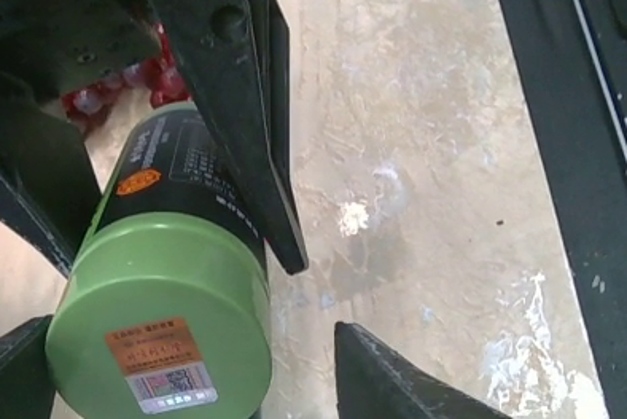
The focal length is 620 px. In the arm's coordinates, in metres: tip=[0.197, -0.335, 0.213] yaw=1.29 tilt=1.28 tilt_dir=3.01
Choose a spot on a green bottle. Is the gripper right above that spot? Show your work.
Green bottle: at (172, 215)
Where the gripper would land: (195, 338)
Error right in the picture: about 0.004 m
Error up in the picture: about 0.024 m
Picture right, in the arm's axes = (cos(yaw), sin(yaw)) = (cos(1.29), sin(1.29)) = (0.277, 0.961)
Picture up, in the arm's axes = (-sin(yaw), cos(yaw)) = (-0.961, 0.277)
Move = error right * picture right + error up * picture up = 0.004 * (0.277, 0.961) + 0.024 * (-0.961, 0.277) = (-0.022, 0.010) m
Target = tip + move = (0.197, -0.335) + (-0.022, 0.010) = (0.175, -0.325) m
Length of the move = sqrt((-0.022)^2 + 0.010^2) = 0.024 m
Lined up (within 0.02 m)? 0.024 >= 0.02, so no
